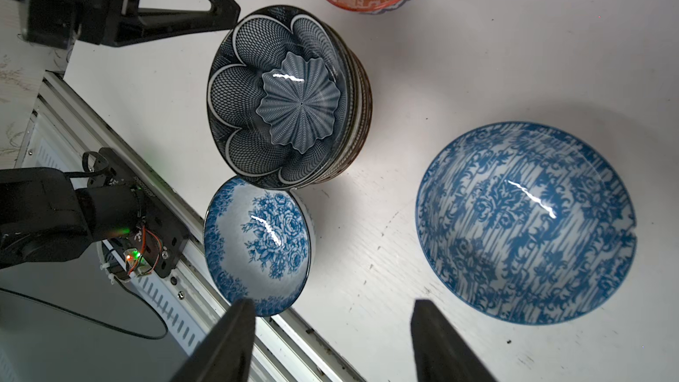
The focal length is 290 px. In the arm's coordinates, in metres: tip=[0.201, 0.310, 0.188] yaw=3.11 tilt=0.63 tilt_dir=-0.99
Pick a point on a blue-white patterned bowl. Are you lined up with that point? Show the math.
Blue-white patterned bowl: pixel (526, 214)
Spot straight below the gripper: (406, 217)
Offset right in the picture ≈ 0.089 m
Offset up in the picture ≈ 0.010 m
Picture right, in the arm's axes = (cos(yaw), sin(yaw)) = (cos(3.11), sin(3.11)) = (-1.000, 0.032)
Picture up, in the arm's axes = (-sin(yaw), cos(yaw)) = (-0.032, -1.000)
Move = offset right · picture right + offset up · picture up = 0.089 · (-1.000, 0.032) + 0.010 · (-0.032, -1.000) = (-0.089, -0.007) m
Goal = tip + move = (0.201, 0.310) + (-0.089, -0.007) = (0.112, 0.303) m
Length of the move = √((-0.089)² + (-0.007)²) = 0.089 m
Lined up (within 0.02 m)? 0.089 ≥ 0.02, so no
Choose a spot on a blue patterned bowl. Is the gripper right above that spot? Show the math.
Blue patterned bowl: pixel (288, 102)
Spot straight below the gripper: (406, 217)
Offset right in the picture ≈ -0.085 m
Offset up in the picture ≈ 0.091 m
Picture right, in the arm's axes = (cos(yaw), sin(yaw)) = (cos(3.11), sin(3.11)) = (-1.000, 0.032)
Picture up, in the arm's axes = (-sin(yaw), cos(yaw)) = (-0.032, -1.000)
Move = offset right · picture right + offset up · picture up = -0.085 · (-1.000, 0.032) + 0.091 · (-0.032, -1.000) = (0.082, -0.094) m
Goal = tip + move = (0.201, 0.310) + (0.082, -0.094) = (0.283, 0.216) m
Length of the move = √(0.082² + (-0.094)²) = 0.125 m
Lined up (within 0.02 m)? 0.125 ≥ 0.02, so no
